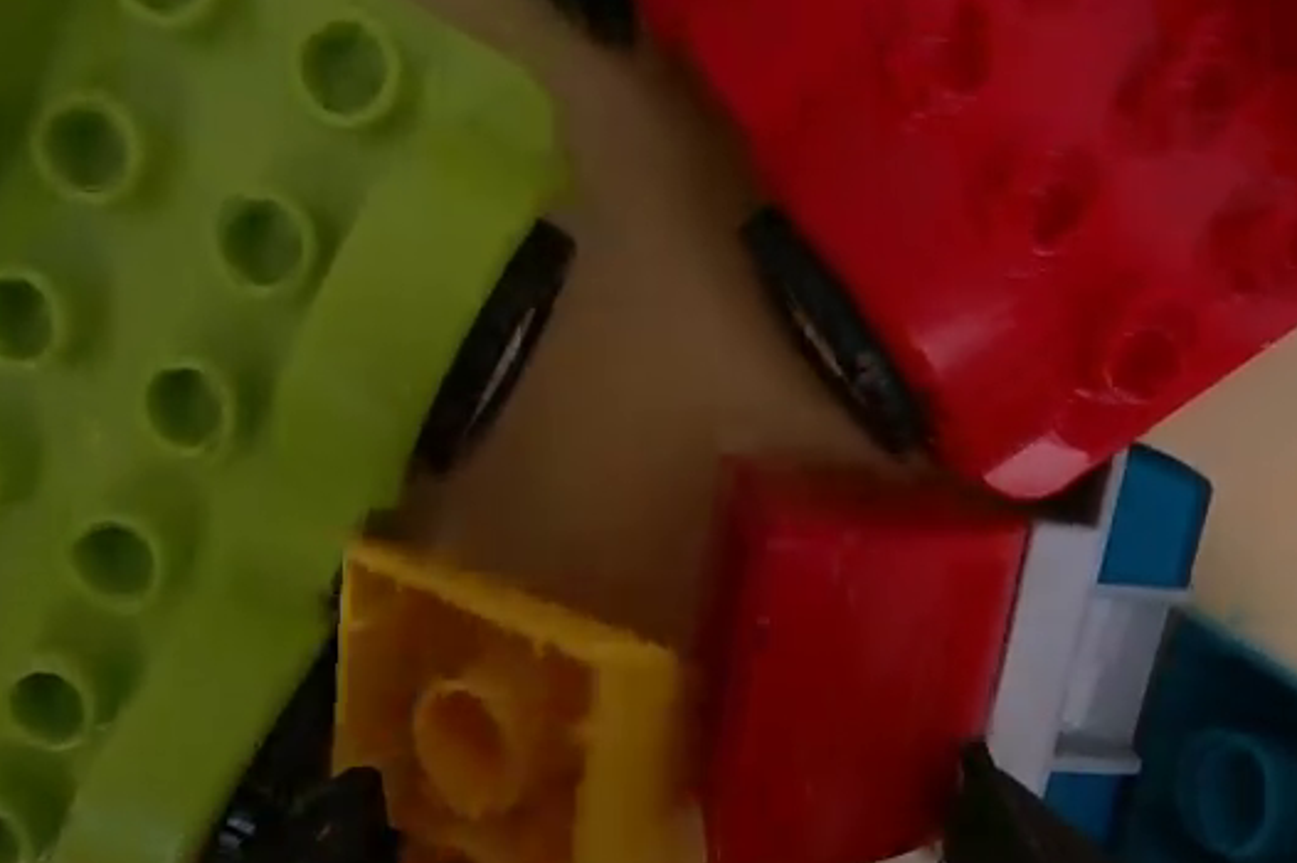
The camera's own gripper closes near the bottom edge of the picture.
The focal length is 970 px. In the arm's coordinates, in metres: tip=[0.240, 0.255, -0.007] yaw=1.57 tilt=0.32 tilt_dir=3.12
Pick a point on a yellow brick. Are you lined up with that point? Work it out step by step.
Yellow brick: at (472, 738)
Going straight down, the gripper lands at: (664, 824)
Offset right in the picture: about -0.018 m
Offset up in the picture: about 0.012 m
Picture right, in the arm's axes = (cos(yaw), sin(yaw)) = (cos(1.57), sin(1.57)) = (0.001, 1.000)
Picture up, in the arm's axes = (-sin(yaw), cos(yaw)) = (-1.000, 0.001)
Move = offset right * picture right + offset up * picture up = -0.018 * (0.001, 1.000) + 0.012 * (-1.000, 0.001) = (-0.012, -0.018) m
New position = tip + move = (0.240, 0.255) + (-0.012, -0.018) = (0.228, 0.237) m
Length of the move = sqrt((-0.012)^2 + (-0.018)^2) = 0.022 m
Lined up (within 0.02 m)? 0.022 >= 0.02, so no
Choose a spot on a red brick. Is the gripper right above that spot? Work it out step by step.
Red brick: at (861, 664)
Going straight down, the gripper lands at: (664, 824)
Offset right in the picture: about 0.018 m
Offset up in the picture: about 0.018 m
Picture right, in the arm's axes = (cos(yaw), sin(yaw)) = (cos(1.57), sin(1.57)) = (0.001, 1.000)
Picture up, in the arm's axes = (-sin(yaw), cos(yaw)) = (-1.000, 0.001)
Move = offset right * picture right + offset up * picture up = 0.018 * (0.001, 1.000) + 0.018 * (-1.000, 0.001) = (-0.018, 0.018) m
New position = tip + move = (0.240, 0.255) + (-0.018, 0.018) = (0.222, 0.273) m
Length of the move = sqrt((-0.018)^2 + 0.018^2) = 0.025 m
Lined up (within 0.02 m)? 0.025 >= 0.02, so no
